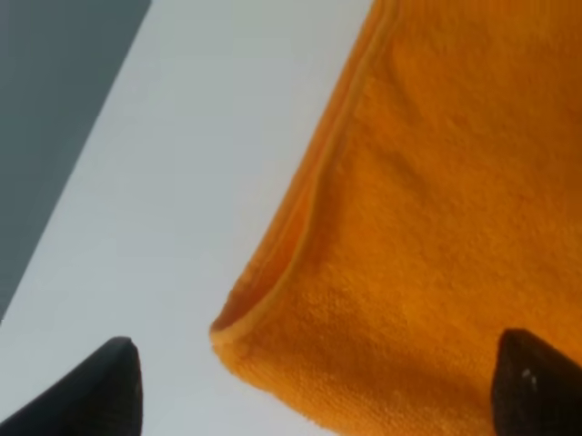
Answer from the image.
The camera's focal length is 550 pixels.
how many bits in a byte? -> 8 bits
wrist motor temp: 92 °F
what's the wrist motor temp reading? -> 92 °F
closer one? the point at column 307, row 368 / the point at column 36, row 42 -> the point at column 307, row 368
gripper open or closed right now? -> It's open, with the two fingertips well apart.
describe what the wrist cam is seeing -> An orange cloth, folded over, lies on a plain white surface. Two dark, blurry gripper fingertips poke in at the bottom left and bottom right. There's a dark grey area in the top left corner, past the edge of the white surface.
